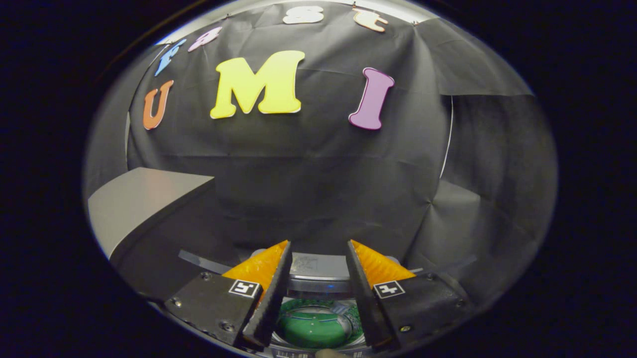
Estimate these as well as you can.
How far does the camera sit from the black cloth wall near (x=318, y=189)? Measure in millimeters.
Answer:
About 607 millimeters.
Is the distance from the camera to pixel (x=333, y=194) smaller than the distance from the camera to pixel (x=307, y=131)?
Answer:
No.
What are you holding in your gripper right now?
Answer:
My gripper looks open, and I can't see anything held between its fingers.
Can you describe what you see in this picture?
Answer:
Through a round fisheye view, I see my two orange-and-black gripper fingers with square markers, a green round object between and below them, a grey-topped box-like surface on the left, and a black backdrop with colourful letters on it.
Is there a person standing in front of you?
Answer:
No, there is no person in view.
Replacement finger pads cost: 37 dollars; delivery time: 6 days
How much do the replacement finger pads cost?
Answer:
The replacement finger pads cost 37 dollars.
